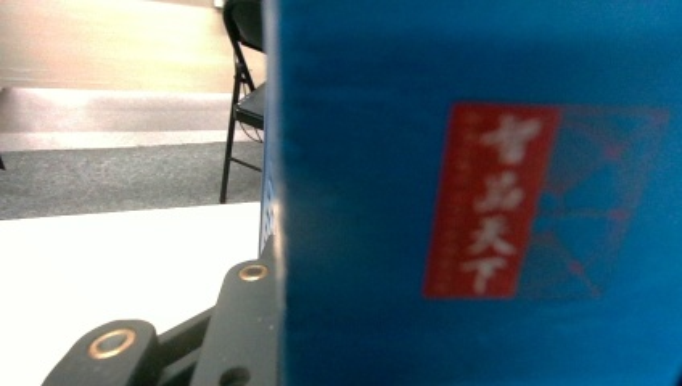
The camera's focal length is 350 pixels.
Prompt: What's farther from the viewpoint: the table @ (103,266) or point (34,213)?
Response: Point (34,213) is further away.

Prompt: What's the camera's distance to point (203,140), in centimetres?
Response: That's 168.3 centimetres.

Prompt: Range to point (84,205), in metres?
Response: I'd say 1.258 metres.

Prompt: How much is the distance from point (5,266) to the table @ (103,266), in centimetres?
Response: Roughly 8.6 centimetres.

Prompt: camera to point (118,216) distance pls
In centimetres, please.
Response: The camera is 41.1 centimetres from point (118,216).

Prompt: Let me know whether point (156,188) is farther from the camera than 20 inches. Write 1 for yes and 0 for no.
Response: 1

